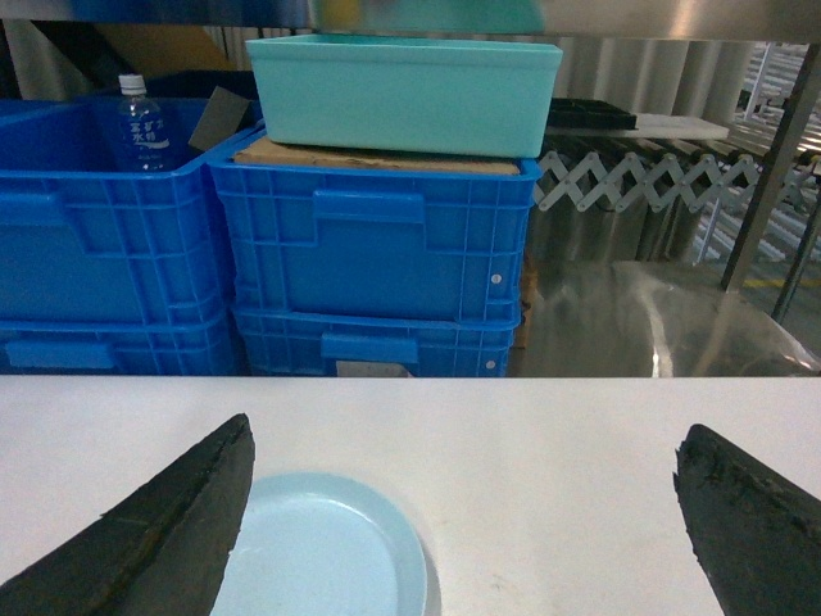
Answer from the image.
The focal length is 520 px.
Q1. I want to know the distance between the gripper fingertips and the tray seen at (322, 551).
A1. ~29.8 centimeters

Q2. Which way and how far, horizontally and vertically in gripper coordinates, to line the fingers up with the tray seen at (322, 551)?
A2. left 7.7 centimeters / down 24.6 centimeters

